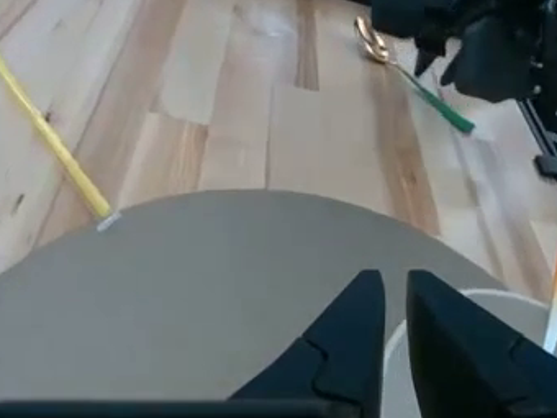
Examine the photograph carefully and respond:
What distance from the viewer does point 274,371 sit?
66 millimetres

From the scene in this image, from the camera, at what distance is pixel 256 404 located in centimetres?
3.6

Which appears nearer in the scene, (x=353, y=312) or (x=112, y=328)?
(x=353, y=312)

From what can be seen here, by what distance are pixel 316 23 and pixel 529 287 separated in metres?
0.348

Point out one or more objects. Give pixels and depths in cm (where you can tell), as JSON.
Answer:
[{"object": "green handled spoon", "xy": [375, 40]}, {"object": "green handle", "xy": [436, 100], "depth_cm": 49.9}]

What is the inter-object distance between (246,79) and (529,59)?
0.228 metres

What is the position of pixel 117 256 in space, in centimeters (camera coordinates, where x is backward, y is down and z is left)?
(-30.2, 2.6, 8.6)

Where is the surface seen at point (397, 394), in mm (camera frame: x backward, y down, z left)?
(-274, 98, -63)

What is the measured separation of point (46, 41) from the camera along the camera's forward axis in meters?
0.422

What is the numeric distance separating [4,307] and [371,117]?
1.022 feet

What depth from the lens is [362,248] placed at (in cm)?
34.7

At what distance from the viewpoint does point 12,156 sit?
335 millimetres

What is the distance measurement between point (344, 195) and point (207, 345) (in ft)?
0.505

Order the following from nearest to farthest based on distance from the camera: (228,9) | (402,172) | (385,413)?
(385,413)
(402,172)
(228,9)

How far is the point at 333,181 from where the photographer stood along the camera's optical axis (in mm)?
388

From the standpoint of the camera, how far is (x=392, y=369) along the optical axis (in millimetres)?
281

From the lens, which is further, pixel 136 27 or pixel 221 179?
pixel 136 27

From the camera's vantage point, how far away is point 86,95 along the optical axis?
1.277 feet
